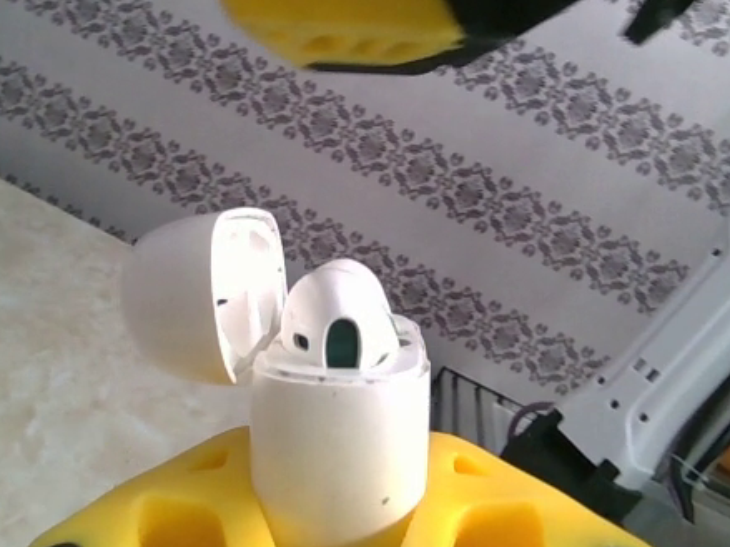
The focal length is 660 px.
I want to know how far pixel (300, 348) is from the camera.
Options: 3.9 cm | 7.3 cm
7.3 cm
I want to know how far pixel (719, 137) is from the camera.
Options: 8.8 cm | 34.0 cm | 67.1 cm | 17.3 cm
67.1 cm
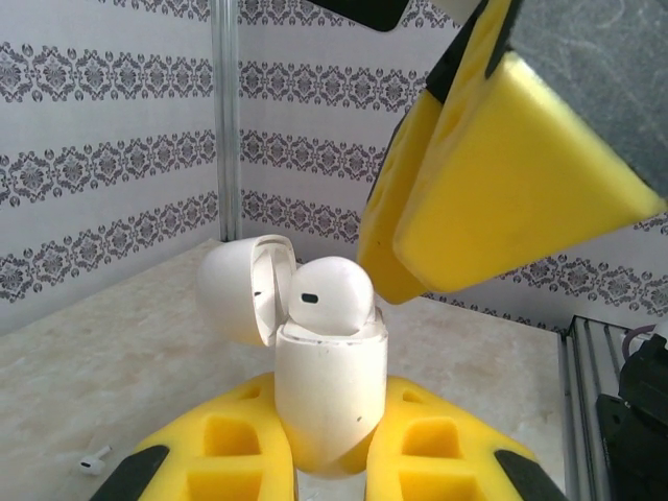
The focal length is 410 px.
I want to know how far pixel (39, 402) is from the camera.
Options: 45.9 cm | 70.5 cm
45.9 cm
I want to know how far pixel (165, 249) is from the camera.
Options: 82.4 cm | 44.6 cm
82.4 cm
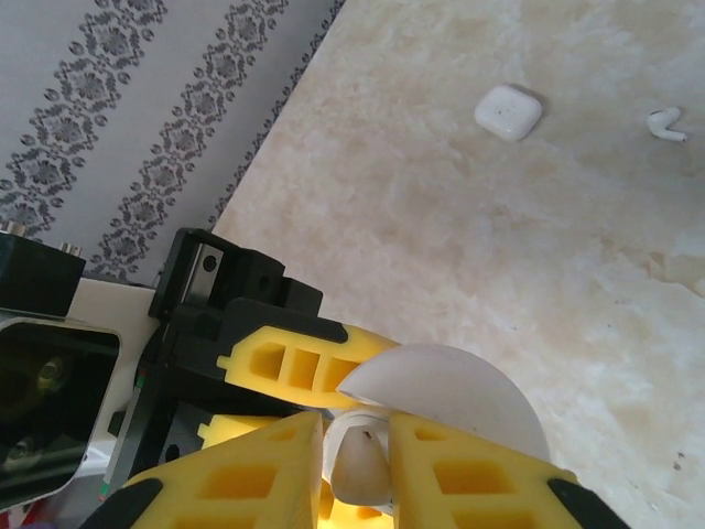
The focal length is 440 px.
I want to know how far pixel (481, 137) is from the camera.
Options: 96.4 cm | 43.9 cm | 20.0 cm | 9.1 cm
43.9 cm
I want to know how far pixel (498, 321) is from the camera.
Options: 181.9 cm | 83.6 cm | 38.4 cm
38.4 cm
